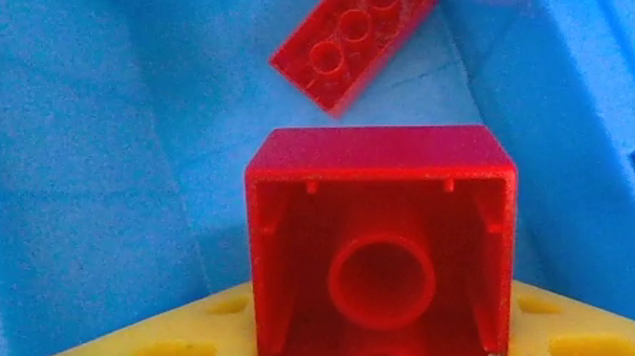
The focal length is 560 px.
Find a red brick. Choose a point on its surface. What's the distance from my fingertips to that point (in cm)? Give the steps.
Where the fingertips would meet: at (379, 312), depth ≈ 9.3 cm
Red brick: at (381, 287), depth ≈ 7.3 cm
Ahead = object depth − fingertip depth = 7.3 − 9.3 = -2.0 cm
Right of the fingertips ≈ 0.0 cm
Down from the fingertips ≈ -1.1 cm
Total distance = √(ahead² + right² + down²) = √((-2.0)² + 0.0² + (-1.1)²) = 2.3 cm
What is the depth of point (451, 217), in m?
0.075
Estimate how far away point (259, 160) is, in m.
0.070
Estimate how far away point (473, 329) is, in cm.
7.5
